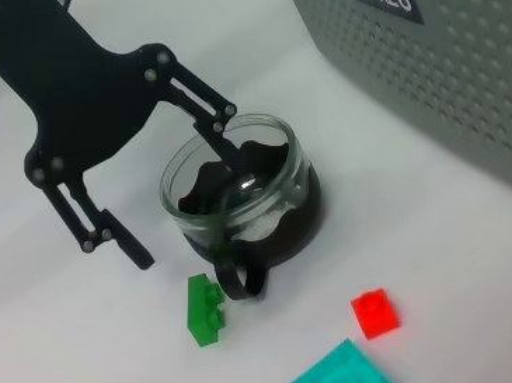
Not the length, the width: how wide is the dark red block at column 376, row 316? Use centimeters.
Answer: 1.6
What's the depth of the dark red block at column 376, row 316 in this frame? Use centimeters.
Answer: 37.0
